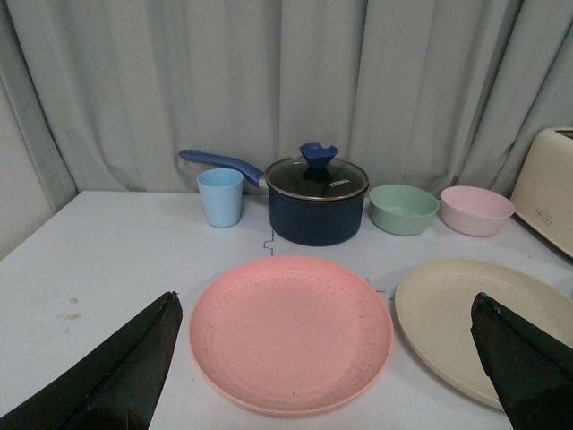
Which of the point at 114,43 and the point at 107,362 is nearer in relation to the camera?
the point at 107,362

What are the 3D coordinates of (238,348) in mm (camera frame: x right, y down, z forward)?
(-54, 143, 400)

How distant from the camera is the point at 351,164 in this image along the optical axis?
2.028 ft

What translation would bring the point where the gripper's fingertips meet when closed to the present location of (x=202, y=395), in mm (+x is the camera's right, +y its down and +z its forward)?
(-93, 154, 254)

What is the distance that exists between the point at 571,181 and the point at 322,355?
46.3cm

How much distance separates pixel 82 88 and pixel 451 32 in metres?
0.591

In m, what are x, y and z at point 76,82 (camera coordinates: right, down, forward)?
(-0.339, -0.222, 0.571)

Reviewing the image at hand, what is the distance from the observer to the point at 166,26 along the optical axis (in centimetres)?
53.6

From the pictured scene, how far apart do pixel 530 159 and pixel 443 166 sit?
5.52 inches

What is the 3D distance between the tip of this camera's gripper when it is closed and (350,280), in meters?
0.382

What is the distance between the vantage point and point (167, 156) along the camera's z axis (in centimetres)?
65.8

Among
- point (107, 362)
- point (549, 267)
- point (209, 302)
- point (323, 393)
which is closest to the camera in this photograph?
point (107, 362)

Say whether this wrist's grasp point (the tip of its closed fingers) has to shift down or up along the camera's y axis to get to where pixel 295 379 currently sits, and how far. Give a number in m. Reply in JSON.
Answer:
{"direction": "down", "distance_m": 0.143}

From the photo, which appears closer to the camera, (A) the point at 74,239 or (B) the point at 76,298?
(B) the point at 76,298

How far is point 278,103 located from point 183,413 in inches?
18.61

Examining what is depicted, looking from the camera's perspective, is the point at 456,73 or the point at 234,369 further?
the point at 456,73

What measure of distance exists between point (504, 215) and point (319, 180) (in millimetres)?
337

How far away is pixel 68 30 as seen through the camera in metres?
0.533

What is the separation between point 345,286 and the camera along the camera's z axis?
0.475 metres

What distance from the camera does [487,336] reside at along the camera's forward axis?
92 millimetres

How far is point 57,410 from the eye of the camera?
60 mm

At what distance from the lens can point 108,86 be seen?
0.584 m

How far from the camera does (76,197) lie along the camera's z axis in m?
0.700

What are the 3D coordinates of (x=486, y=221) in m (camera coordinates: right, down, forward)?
(0.330, 0.003, 0.585)

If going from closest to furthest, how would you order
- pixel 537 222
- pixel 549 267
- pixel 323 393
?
pixel 323 393 < pixel 549 267 < pixel 537 222

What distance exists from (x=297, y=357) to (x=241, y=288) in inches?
4.91

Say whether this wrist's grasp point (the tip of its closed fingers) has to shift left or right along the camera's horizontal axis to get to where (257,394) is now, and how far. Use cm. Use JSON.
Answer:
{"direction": "left", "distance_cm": 3.7}
